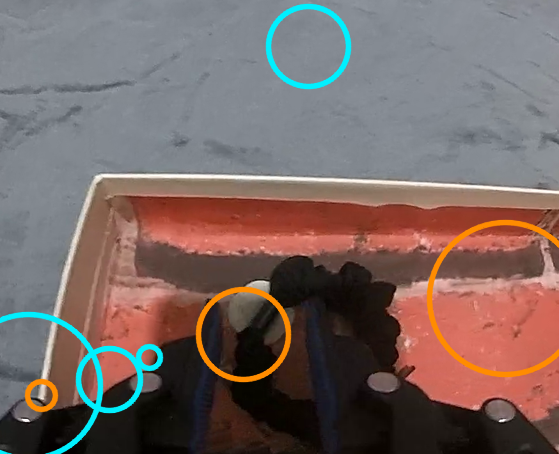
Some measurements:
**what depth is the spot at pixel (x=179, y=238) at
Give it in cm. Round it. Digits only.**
16

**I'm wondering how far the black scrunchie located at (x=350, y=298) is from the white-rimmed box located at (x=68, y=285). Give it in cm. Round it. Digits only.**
9

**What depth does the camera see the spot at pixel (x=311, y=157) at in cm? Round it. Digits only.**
18

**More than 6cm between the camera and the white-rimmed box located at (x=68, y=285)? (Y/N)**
Y

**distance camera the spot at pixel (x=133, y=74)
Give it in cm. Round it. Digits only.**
20

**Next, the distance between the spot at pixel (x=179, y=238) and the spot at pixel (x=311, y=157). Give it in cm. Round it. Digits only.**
7

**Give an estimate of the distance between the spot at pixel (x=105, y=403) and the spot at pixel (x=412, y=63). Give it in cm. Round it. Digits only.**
24

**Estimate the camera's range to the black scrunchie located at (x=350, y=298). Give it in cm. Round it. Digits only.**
14

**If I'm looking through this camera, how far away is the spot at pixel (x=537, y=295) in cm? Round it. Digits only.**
15

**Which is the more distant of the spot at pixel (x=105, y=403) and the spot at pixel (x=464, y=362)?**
spot at pixel (x=464, y=362)

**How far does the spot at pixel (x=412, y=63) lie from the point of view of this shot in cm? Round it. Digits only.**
22

